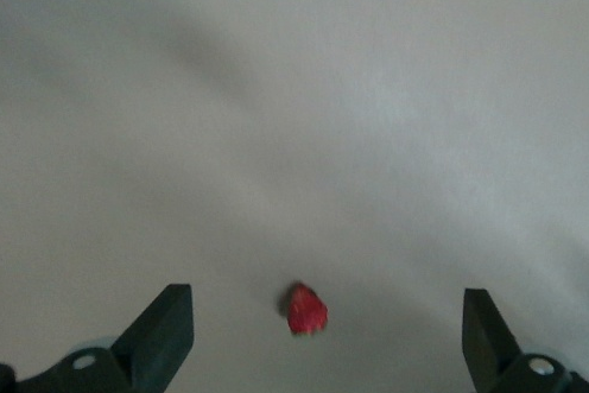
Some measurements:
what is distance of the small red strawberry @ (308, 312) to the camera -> 35 centimetres
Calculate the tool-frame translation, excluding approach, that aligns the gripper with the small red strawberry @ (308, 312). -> 3 centimetres left / 9 centimetres down
